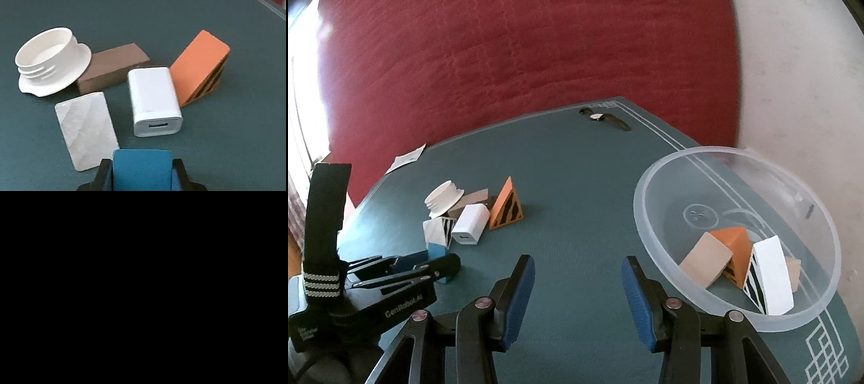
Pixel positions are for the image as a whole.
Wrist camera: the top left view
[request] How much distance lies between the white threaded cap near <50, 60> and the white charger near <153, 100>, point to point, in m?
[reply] 0.075 meters or so.
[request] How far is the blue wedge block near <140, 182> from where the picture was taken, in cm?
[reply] I'd estimate 11.1 centimeters.
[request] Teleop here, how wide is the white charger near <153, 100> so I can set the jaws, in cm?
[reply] Somewhere near 2.9 centimeters.
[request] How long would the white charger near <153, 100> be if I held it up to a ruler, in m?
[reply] Maybe 0.046 meters.
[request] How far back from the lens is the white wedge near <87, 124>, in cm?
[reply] 12.8 centimeters.
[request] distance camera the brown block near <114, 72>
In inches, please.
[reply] Looks like 6.6 inches.
